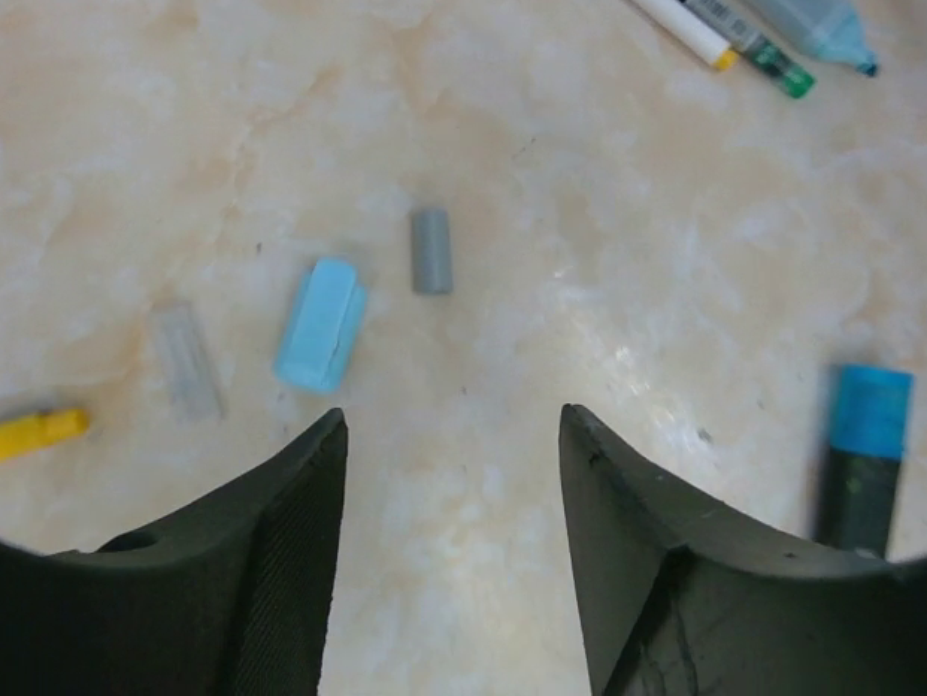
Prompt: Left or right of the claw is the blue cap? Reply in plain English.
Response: Relative to the gripper, the blue cap is on the right.

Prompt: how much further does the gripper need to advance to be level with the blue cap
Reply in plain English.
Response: Depth-wise, along the approach, the blue cap lies in front of the fingers by 5.0 centimeters.

